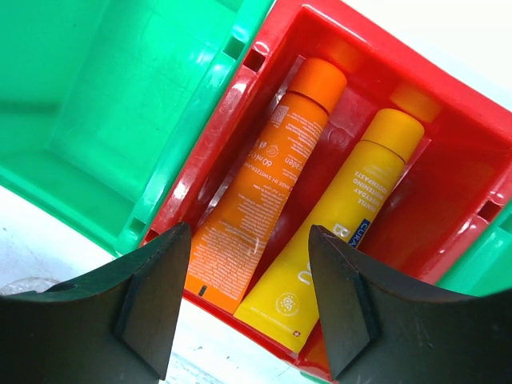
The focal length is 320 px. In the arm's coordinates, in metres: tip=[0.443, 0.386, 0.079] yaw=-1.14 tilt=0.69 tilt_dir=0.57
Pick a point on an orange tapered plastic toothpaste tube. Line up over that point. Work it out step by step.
Orange tapered plastic toothpaste tube: at (230, 242)
Spot straight below the gripper: (253, 217)
Gap right in the picture ~ -0.014 m
Gap up in the picture ~ -0.016 m
Picture right, in the arm's axes = (cos(yaw), sin(yaw)) = (cos(-1.14), sin(-1.14)) = (0.418, -0.909)
Picture up, in the arm's axes = (-sin(yaw), cos(yaw)) = (0.909, 0.418)
Move = gap right * picture right + gap up * picture up = -0.014 * (0.418, -0.909) + (-0.016) * (0.909, 0.418) = (-0.020, 0.006) m
Goal = tip + move = (0.443, 0.386) + (-0.020, 0.006) = (0.423, 0.392) m
Distance to move = sqrt((-0.020)**2 + 0.006**2) = 0.021 m
Lined up to begin with (within 0.02 m)? 0.021 >= 0.02, so no
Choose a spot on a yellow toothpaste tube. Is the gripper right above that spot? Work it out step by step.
Yellow toothpaste tube: at (280, 308)
Spot straight below the gripper: (253, 217)
Gap right in the picture ~ 0.016 m
Gap up in the picture ~ -0.055 m
Picture right, in the arm's axes = (cos(yaw), sin(yaw)) = (cos(-1.14), sin(-1.14)) = (0.418, -0.909)
Picture up, in the arm's axes = (-sin(yaw), cos(yaw)) = (0.909, 0.418)
Move = gap right * picture right + gap up * picture up = 0.016 * (0.418, -0.909) + (-0.055) * (0.909, 0.418) = (-0.043, -0.038) m
Goal = tip + move = (0.443, 0.386) + (-0.043, -0.038) = (0.400, 0.348) m
Distance to move = sqrt((-0.043)**2 + (-0.038)**2) = 0.057 m
Lined up (within 0.02 m)? 0.057 >= 0.02, so no
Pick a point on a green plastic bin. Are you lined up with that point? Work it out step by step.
Green plastic bin: at (113, 84)
Spot straight below the gripper: (253, 217)
Gap right in the picture ~ -0.099 m
Gap up in the picture ~ 0.076 m
Picture right, in the arm's axes = (cos(yaw), sin(yaw)) = (cos(-1.14), sin(-1.14)) = (0.418, -0.909)
Picture up, in the arm's axes = (-sin(yaw), cos(yaw)) = (0.909, 0.418)
Move = gap right * picture right + gap up * picture up = -0.099 * (0.418, -0.909) + 0.076 * (0.909, 0.418) = (0.028, 0.122) m
Goal = tip + move = (0.443, 0.386) + (0.028, 0.122) = (0.471, 0.508) m
Distance to move = sqrt(0.028**2 + 0.122**2) = 0.125 m
Lined up (within 0.02 m)? 0.125 >= 0.02, so no
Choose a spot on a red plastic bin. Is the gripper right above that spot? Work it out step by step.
Red plastic bin: at (456, 184)
Spot straight below the gripper: (253, 217)
Gap right in the picture ~ 0.100 m
Gap up in the picture ~ 0.021 m
Picture right, in the arm's axes = (cos(yaw), sin(yaw)) = (cos(-1.14), sin(-1.14)) = (0.418, -0.909)
Picture up, in the arm's axes = (-sin(yaw), cos(yaw)) = (0.909, 0.418)
Move = gap right * picture right + gap up * picture up = 0.100 * (0.418, -0.909) + 0.021 * (0.909, 0.418) = (0.061, -0.082) m
Goal = tip + move = (0.443, 0.386) + (0.061, -0.082) = (0.504, 0.304) m
Distance to move = sqrt(0.061**2 + (-0.082)**2) = 0.102 m
Lined up (within 0.02 m)? 0.102 >= 0.02, so no
